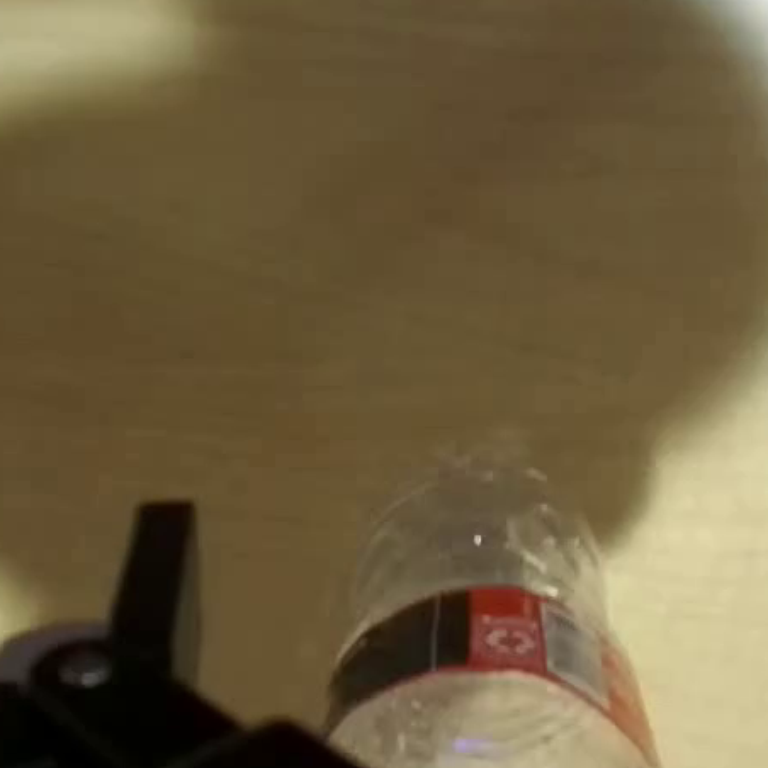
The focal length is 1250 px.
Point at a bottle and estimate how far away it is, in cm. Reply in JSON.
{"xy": [486, 700], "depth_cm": 21.0}
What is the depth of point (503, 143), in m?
0.33
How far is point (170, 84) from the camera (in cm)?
33.5
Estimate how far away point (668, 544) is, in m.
0.36
